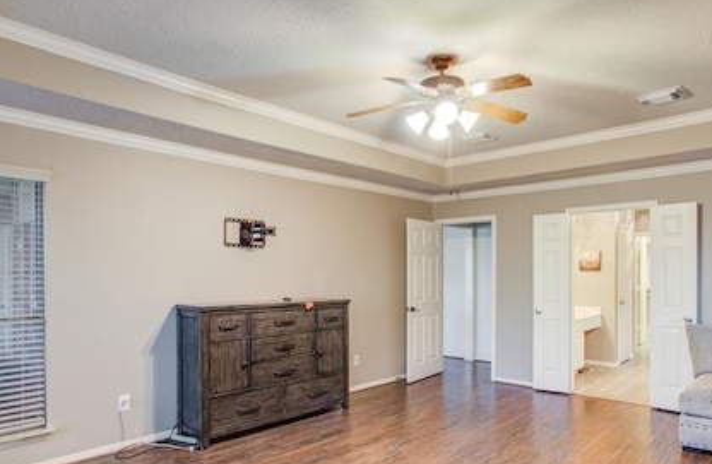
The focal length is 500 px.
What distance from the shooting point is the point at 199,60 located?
11.0 feet

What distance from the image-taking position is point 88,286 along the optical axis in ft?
12.3

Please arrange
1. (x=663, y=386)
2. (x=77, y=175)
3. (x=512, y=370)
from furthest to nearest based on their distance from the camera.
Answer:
(x=512, y=370), (x=663, y=386), (x=77, y=175)

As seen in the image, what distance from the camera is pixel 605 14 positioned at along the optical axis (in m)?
2.69

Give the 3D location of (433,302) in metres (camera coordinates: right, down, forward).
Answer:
(1.04, 0.94, 6.51)

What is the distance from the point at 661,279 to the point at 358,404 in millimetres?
3257

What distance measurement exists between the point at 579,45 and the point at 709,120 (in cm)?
199

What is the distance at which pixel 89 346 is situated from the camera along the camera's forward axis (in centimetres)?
374

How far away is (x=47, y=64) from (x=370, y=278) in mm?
3746

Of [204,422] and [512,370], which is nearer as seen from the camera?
[204,422]

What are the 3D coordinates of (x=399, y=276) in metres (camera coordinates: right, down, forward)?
(0.56, 0.58, 6.27)

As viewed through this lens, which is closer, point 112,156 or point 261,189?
point 112,156

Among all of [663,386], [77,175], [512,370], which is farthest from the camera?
[512,370]

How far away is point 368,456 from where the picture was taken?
362 centimetres

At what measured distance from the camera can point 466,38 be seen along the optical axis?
2976 millimetres

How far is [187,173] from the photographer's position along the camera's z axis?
4406 mm

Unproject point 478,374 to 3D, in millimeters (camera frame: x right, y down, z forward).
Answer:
(1646, 1913, 6499)

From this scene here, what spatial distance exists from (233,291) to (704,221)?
4.48 meters

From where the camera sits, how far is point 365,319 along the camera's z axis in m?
5.82

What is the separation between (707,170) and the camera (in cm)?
466

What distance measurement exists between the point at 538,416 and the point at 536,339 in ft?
4.13

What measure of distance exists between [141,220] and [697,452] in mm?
4647

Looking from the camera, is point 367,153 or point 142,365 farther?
point 367,153
